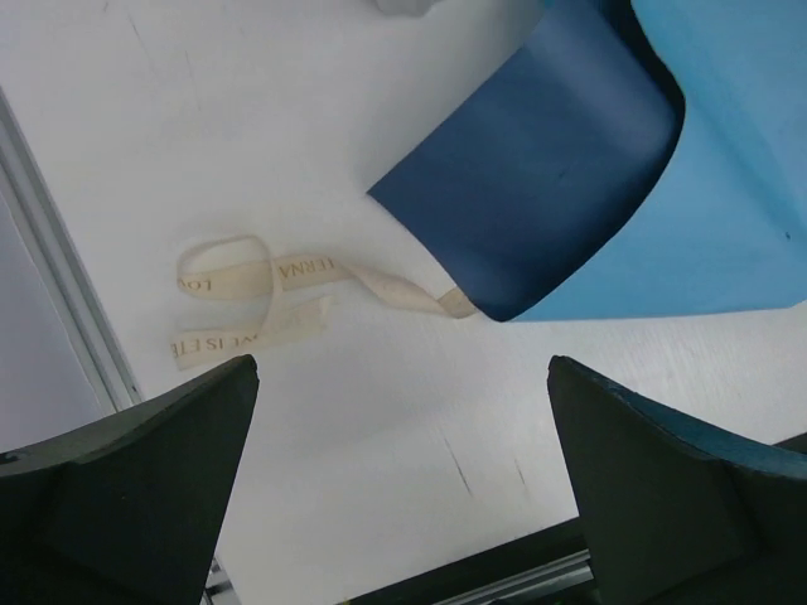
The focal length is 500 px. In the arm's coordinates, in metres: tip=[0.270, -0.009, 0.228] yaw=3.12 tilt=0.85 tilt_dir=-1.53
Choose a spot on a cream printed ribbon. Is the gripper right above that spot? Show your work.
Cream printed ribbon: at (228, 270)
Spot straight below the gripper: (427, 321)
Gap right in the picture: about -0.152 m
Gap up in the picture: about 0.039 m
Picture right, in the arm's axes = (cos(yaw), sin(yaw)) = (cos(3.12), sin(3.12)) = (-1.000, 0.022)
Picture up, in the arm's axes = (-sin(yaw), cos(yaw)) = (-0.022, -1.000)
Move = gap right * picture right + gap up * picture up = -0.152 * (-1.000, 0.022) + 0.039 * (-0.022, -1.000) = (0.151, -0.042) m
Goal = tip + move = (0.270, -0.009) + (0.151, -0.042) = (0.421, -0.051) m
Distance to move = sqrt(0.151^2 + (-0.042)^2) = 0.157 m
Lined up (within 0.02 m)? 0.157 >= 0.02, so no
